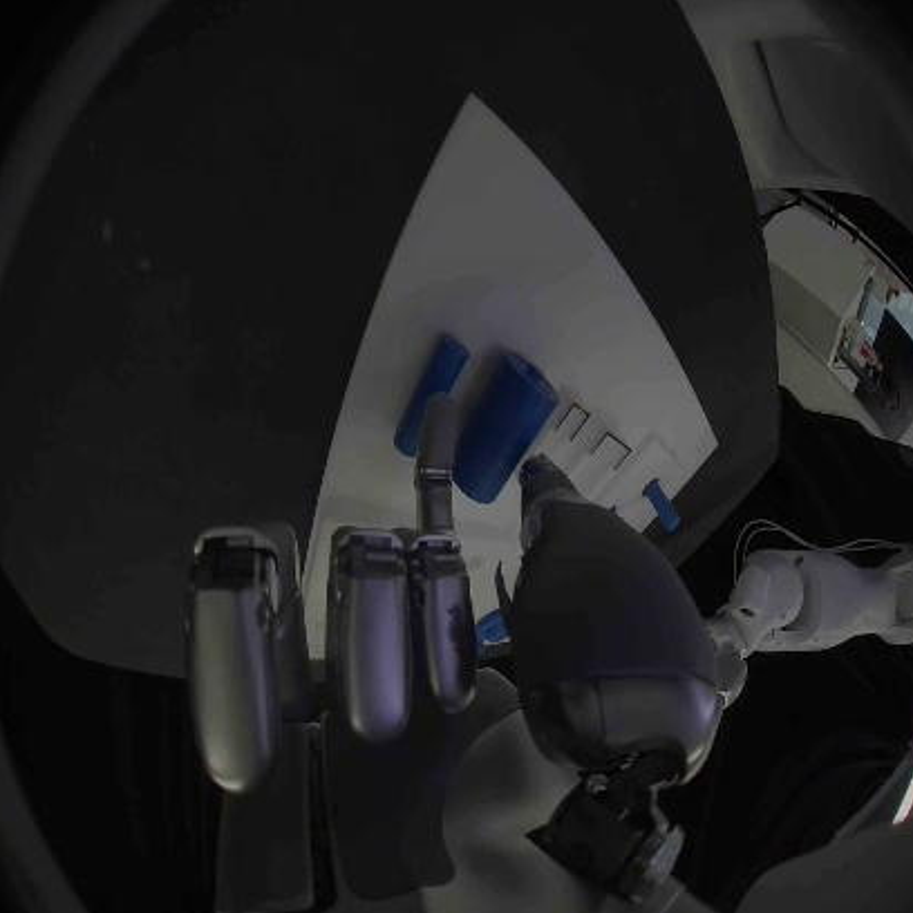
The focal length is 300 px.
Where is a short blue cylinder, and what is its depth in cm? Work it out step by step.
Location: (515, 399)
Edges: (472, 415), (532, 445)
Apparent size = sqrt((532 - 472)**2 + (445 - 415)**2) = 67 px
Real size ~ 3.1 cm
Distance from the camera = focal length * real size / apparent size = 300 * 3.1 / 67 = 13.9 cm
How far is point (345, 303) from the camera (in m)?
0.110
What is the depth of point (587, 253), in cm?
12.5
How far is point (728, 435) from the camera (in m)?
0.308
